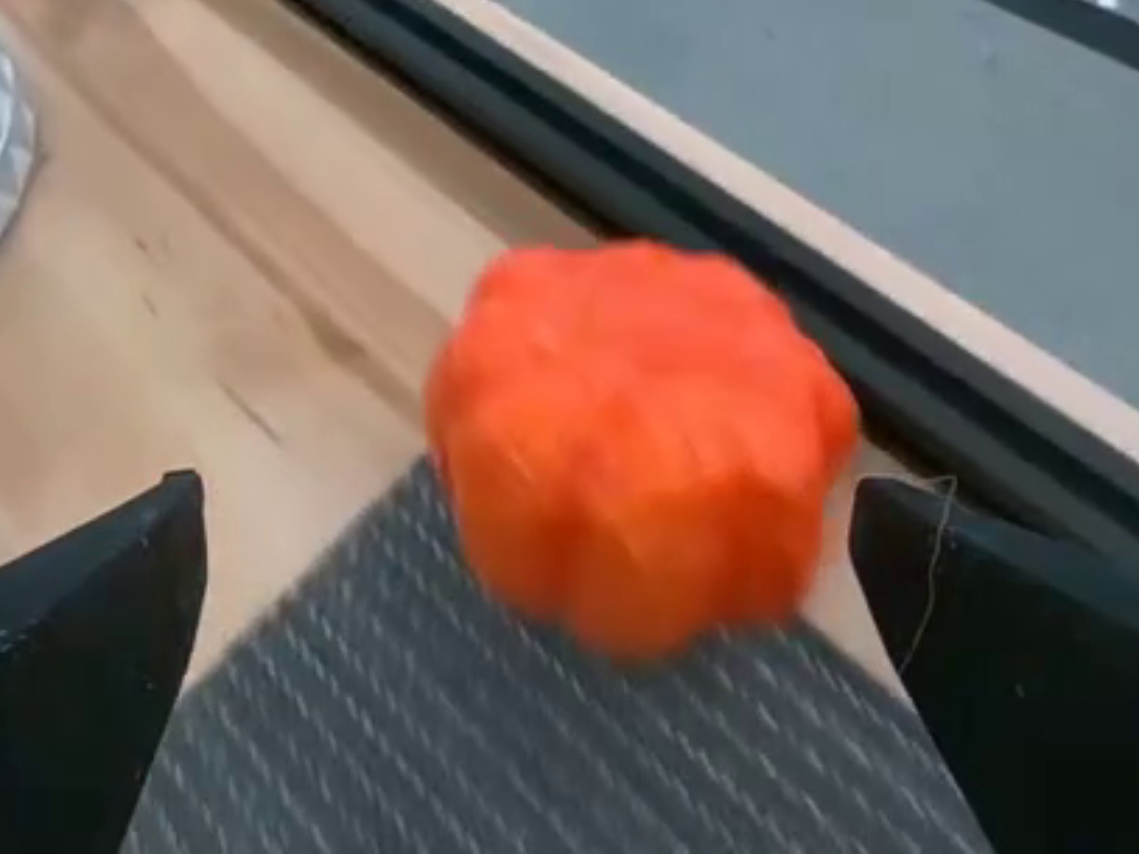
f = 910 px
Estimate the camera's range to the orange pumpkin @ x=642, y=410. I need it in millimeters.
141
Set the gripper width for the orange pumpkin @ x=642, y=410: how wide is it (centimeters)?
6.8
